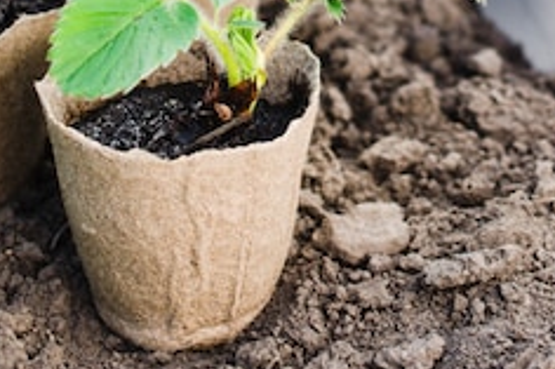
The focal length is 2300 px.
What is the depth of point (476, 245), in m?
0.67
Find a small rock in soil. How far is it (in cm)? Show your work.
Pixel: (365, 231)
Opposite edges: (318, 238), (408, 226)
Apparent size = √((408 - 318)² + (238 - 226)²) = 91 px
Real size ≈ 2.6 cm
Distance from the camera = focal length · real size / apparent size = 2300 · 2.6 / 91 = 65.7 cm
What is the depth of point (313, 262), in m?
0.67
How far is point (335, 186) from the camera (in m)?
0.69
